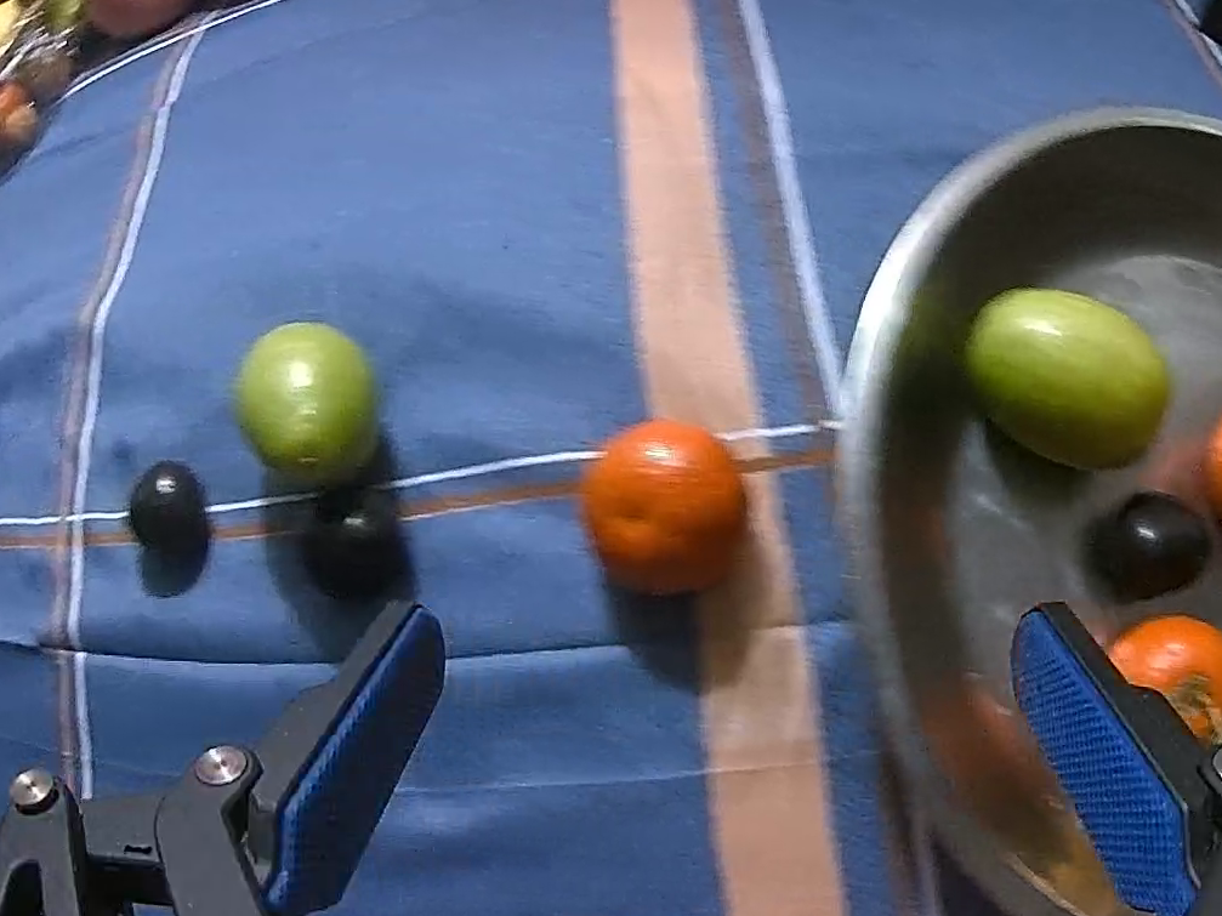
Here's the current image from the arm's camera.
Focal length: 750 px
- Which way along the image's horizontal axis does the green fruit located at (x=1066, y=373) need to go to meet the orange located at (x=661, y=488)? Reply with left or right.
- Left.
- Does the orange located at (x=661, y=488) measure narrower than 0.08 m?
- Yes.
